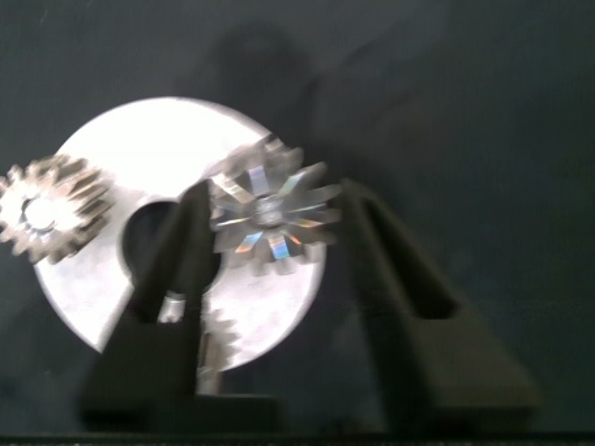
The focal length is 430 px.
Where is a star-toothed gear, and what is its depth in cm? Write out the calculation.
Position in the image: (51, 206)
Opposite edges: (38, 161), (62, 257)
Size in the image = √((62 - 38)² + (257 - 161)²) = 99 px
Real size ≈ 4.1 cm
Distance = focal length · real size / size in the image = 430 · 4.1 / 99 = 17.8 cm
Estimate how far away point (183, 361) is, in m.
0.073
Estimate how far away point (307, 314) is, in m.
0.209
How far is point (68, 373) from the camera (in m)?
0.230
